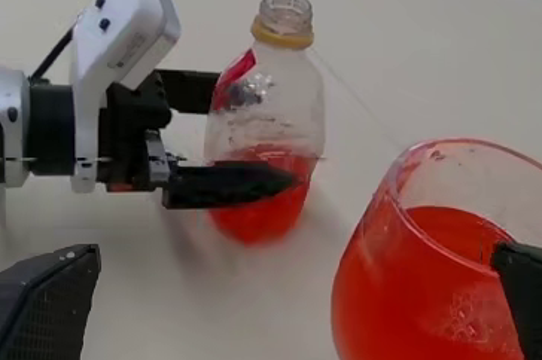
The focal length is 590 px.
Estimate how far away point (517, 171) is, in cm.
18.4
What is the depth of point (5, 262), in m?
0.34
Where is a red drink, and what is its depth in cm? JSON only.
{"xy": [262, 220], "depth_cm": 35.1}
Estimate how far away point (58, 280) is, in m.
0.08
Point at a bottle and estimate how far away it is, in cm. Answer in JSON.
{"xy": [265, 116], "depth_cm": 30.5}
